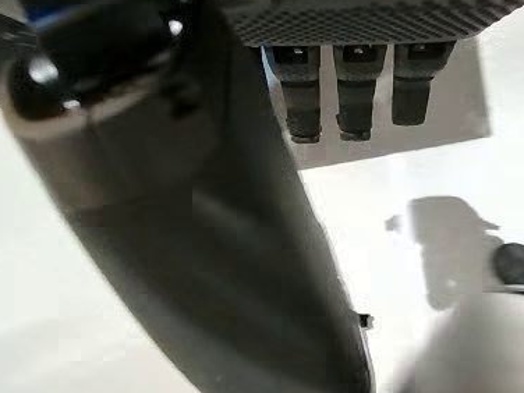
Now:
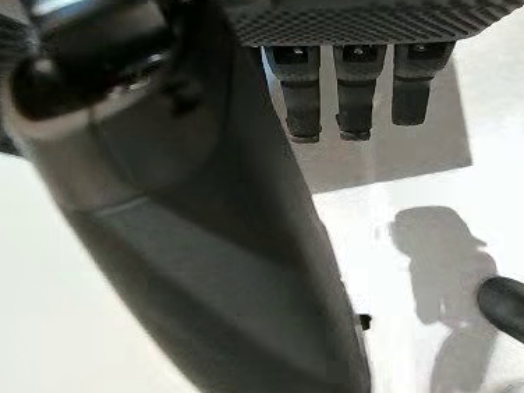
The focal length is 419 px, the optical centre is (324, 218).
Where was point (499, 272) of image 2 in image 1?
[516, 240]
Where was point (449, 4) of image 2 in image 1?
on the gripper
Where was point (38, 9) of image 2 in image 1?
on the gripper
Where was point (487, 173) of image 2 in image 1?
[506, 145]
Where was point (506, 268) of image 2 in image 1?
[523, 236]
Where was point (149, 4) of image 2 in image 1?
on the gripper
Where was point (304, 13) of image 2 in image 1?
on the gripper
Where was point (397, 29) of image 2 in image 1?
on the gripper
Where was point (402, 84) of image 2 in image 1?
on the gripper
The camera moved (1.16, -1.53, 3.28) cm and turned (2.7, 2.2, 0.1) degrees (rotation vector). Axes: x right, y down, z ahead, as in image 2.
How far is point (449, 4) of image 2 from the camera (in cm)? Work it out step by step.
Same point in image 1: it moves with the camera, so can't triangulate
Depth ≈ 7.2 cm
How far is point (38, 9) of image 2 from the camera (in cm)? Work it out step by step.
Same point in image 1: it moves with the camera, so can't triangulate
Depth ≈ 4.8 cm
